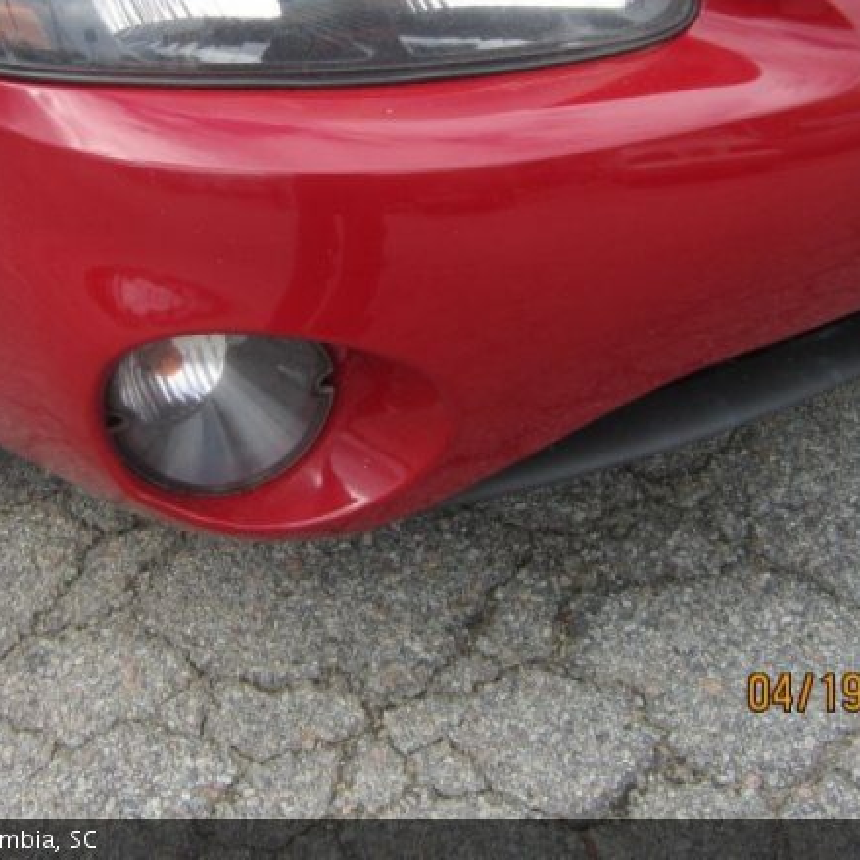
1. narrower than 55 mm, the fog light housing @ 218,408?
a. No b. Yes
a
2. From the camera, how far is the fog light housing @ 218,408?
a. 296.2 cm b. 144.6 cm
b
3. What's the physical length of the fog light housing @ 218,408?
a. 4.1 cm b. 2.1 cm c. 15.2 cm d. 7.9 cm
c
